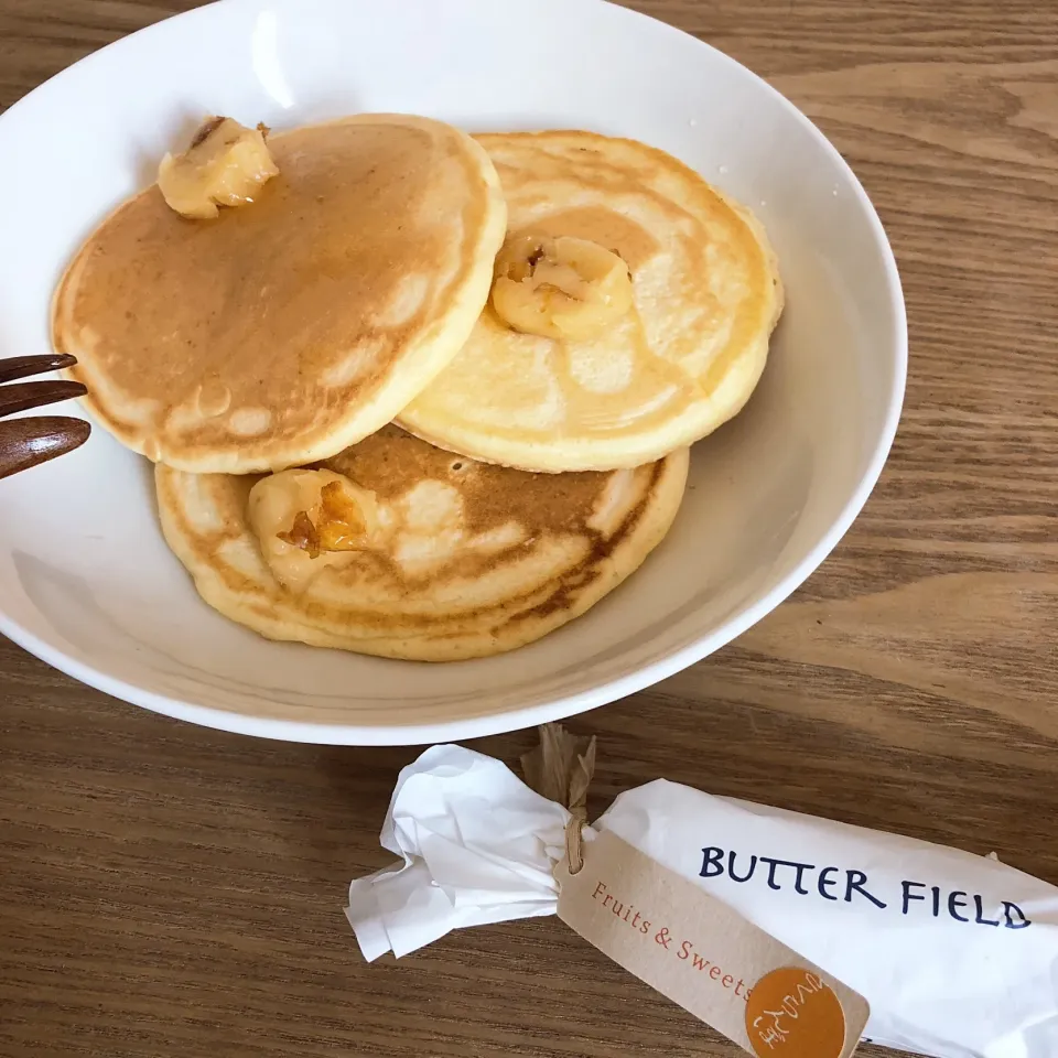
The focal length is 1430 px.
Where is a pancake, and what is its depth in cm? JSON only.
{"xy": [420, 546], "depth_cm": 29.8}
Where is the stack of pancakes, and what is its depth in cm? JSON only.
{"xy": [422, 374], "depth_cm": 28.2}
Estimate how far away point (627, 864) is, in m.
0.27
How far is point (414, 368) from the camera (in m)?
0.28
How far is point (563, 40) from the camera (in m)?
0.33
